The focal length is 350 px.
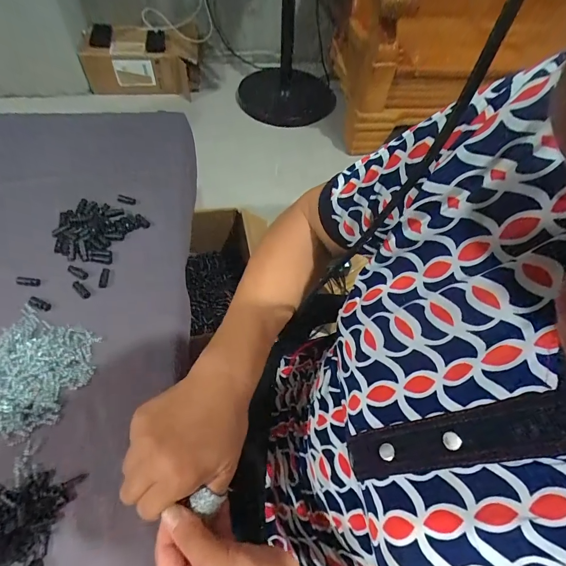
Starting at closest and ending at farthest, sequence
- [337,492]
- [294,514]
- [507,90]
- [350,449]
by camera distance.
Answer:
[507,90], [350,449], [337,492], [294,514]

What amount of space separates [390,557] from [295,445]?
16.9 cm

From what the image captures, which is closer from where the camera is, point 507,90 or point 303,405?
point 507,90

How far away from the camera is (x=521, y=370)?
189 millimetres

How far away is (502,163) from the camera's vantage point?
21.1 cm

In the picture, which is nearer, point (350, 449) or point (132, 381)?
point (350, 449)

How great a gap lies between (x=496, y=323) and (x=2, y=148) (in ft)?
2.231

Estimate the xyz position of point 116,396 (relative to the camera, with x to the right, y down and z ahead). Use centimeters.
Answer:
(-16.9, 11.5, 35.8)

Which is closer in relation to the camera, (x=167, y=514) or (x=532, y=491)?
(x=532, y=491)

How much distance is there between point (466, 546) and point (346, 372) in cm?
12.8

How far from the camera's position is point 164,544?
256 mm

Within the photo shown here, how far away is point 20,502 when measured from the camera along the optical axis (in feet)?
0.978

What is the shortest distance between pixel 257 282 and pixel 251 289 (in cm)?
1.3

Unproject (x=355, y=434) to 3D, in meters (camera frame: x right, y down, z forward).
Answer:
(0.053, 0.112, 0.259)

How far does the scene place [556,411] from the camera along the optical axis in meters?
0.170

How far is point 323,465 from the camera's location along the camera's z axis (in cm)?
30.3

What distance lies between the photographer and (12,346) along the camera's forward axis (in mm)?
364

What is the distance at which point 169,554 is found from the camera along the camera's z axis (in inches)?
9.92

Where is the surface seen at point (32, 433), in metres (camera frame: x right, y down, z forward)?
(-0.235, 0.142, 0.330)

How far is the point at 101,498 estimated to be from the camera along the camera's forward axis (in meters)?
0.307

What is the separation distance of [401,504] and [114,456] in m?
0.253

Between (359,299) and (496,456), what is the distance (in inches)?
5.61

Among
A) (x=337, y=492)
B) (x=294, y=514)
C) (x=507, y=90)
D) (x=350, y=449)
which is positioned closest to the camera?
(x=507, y=90)
